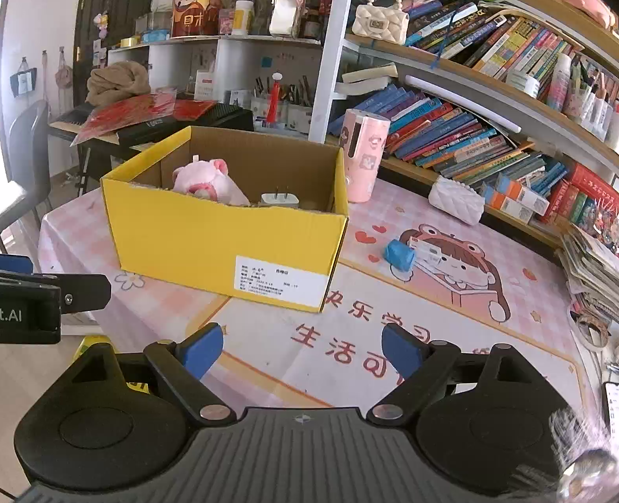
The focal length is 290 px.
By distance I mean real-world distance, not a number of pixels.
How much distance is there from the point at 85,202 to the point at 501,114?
3.143 ft

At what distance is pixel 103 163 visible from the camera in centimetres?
122.2

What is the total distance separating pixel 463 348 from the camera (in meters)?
0.29

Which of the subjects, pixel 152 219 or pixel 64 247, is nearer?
pixel 152 219

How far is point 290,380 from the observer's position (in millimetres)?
234

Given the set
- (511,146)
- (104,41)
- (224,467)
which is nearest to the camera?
(224,467)

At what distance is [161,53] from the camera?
2.894 feet

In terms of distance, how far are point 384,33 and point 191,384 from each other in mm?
710

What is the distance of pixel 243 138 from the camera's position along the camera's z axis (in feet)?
1.32

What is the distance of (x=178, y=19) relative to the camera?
689mm

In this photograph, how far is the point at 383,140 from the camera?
18.72 inches

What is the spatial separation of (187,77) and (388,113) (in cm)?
95.2

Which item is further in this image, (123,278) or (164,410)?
(123,278)

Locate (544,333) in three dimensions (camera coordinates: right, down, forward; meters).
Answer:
(0.363, 0.123, 0.332)

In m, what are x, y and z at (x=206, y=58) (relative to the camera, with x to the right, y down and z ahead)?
(-0.439, -0.840, 1.014)

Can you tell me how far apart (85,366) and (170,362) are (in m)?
0.03

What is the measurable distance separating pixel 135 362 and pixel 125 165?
26.0cm

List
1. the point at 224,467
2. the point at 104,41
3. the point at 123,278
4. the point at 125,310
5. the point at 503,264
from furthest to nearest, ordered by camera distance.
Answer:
the point at 104,41 > the point at 503,264 > the point at 123,278 > the point at 125,310 > the point at 224,467

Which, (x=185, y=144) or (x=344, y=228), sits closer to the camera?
(x=344, y=228)

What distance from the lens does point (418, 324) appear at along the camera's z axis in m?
0.32

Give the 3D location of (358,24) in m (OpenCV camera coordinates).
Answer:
(0.116, -0.522, 0.521)

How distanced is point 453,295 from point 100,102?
1263 millimetres

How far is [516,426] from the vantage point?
4.3 centimetres
